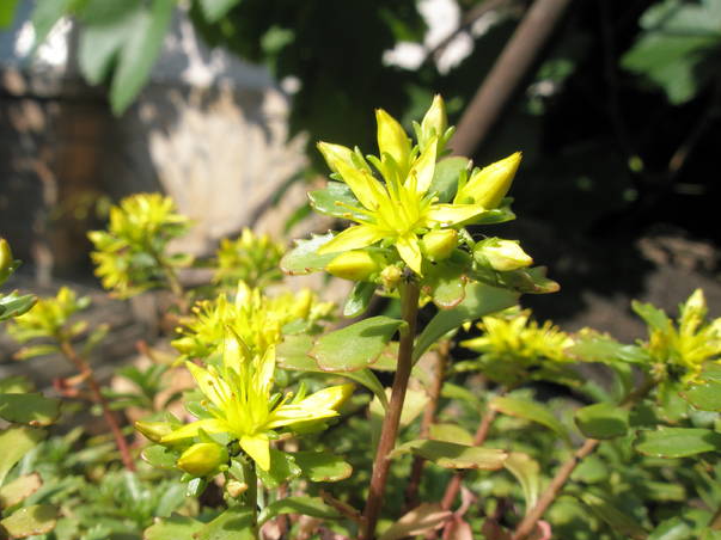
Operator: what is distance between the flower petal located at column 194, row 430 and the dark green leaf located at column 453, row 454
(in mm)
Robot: Estimated: 31 millimetres.
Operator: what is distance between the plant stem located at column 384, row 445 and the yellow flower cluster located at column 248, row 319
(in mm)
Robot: Estimated: 29 millimetres.
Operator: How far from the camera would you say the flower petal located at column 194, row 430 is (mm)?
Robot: The depth is 87 millimetres.
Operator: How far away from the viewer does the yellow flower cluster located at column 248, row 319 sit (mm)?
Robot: About 112 millimetres from the camera.
